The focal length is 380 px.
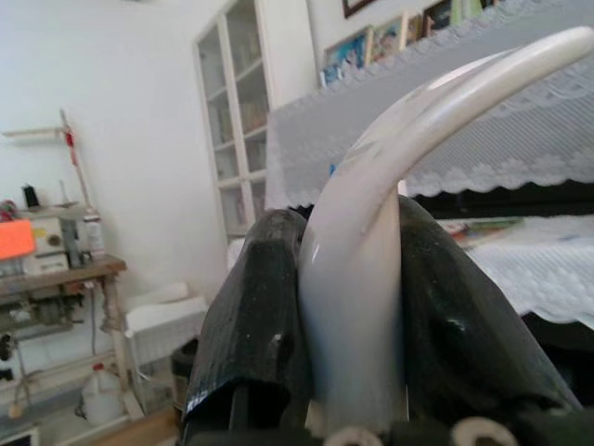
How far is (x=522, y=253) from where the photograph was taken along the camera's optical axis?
0.616 meters

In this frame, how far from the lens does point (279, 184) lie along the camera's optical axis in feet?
4.691

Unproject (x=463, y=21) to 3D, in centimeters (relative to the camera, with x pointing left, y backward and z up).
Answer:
(-36.7, -82.7, 43.2)

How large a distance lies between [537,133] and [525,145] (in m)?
0.031

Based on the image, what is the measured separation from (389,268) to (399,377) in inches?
0.80

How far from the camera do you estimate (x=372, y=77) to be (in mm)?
1041

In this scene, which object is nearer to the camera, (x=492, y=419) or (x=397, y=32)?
(x=492, y=419)

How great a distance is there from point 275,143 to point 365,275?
138.7 cm

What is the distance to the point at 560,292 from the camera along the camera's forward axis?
22.23 inches

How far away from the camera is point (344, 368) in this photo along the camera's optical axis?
66mm

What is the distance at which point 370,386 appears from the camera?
0.218 ft

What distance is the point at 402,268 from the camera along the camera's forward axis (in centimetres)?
6.6

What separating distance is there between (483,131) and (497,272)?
0.340 m

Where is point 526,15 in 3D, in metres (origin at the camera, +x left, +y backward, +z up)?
(-0.446, -0.731, 0.393)

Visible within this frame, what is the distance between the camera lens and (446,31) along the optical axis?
86.1cm

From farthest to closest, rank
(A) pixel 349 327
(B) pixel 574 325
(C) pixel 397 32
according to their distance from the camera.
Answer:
1. (C) pixel 397 32
2. (B) pixel 574 325
3. (A) pixel 349 327

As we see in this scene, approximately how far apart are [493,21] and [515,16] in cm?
4.4

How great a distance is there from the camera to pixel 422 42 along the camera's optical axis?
2.985ft

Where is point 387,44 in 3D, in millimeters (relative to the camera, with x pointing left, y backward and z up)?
(-284, -1180, 546)

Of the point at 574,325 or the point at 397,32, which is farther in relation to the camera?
the point at 397,32

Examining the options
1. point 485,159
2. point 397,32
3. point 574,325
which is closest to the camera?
point 574,325

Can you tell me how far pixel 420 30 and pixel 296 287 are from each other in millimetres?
1345

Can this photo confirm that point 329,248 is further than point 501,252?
No
